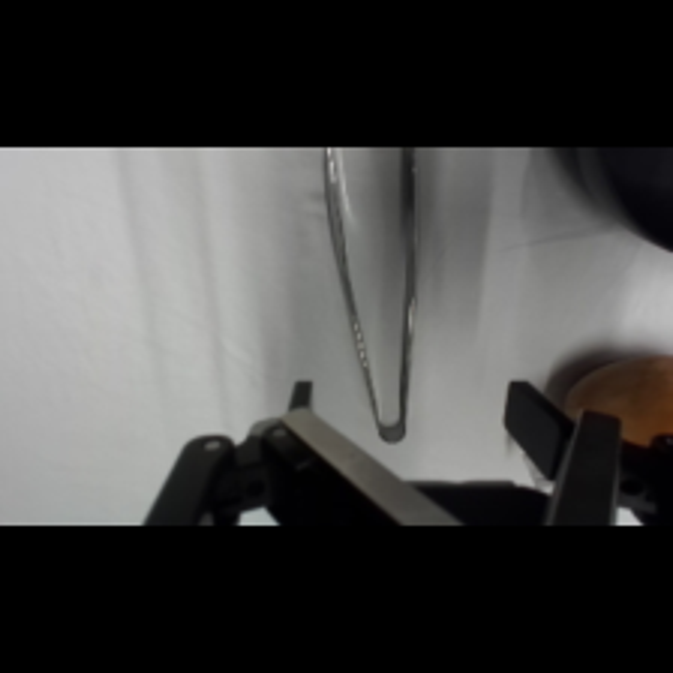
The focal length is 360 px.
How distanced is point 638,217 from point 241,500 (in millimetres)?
253

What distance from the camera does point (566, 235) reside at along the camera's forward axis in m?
0.250

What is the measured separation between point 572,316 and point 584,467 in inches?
8.65

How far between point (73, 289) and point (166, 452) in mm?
153

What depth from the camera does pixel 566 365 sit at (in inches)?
10.86

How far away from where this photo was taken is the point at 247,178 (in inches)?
9.85

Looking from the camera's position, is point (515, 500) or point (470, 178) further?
point (470, 178)

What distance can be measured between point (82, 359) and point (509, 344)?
1.114 feet

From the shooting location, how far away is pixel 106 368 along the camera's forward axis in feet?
0.982

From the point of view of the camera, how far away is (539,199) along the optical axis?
0.244m

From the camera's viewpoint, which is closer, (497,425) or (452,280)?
(452,280)

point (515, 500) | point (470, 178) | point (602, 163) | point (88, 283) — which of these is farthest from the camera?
point (88, 283)

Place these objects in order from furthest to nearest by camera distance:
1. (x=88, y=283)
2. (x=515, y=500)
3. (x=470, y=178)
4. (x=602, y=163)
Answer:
(x=88, y=283), (x=470, y=178), (x=602, y=163), (x=515, y=500)

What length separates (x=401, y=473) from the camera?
0.312m

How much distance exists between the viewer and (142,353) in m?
0.293

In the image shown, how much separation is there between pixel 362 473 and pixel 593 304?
10.15 inches

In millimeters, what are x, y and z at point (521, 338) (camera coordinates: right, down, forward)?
(137, -2, 272)

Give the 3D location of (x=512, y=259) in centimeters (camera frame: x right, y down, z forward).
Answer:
(12.3, -5.7, 25.6)

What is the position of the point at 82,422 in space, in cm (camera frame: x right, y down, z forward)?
(-22.2, 7.1, 31.6)

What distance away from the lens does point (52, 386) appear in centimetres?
30.7

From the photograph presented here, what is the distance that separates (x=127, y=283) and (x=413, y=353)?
0.736 ft

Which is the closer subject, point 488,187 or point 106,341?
point 488,187

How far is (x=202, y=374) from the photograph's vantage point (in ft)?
0.970
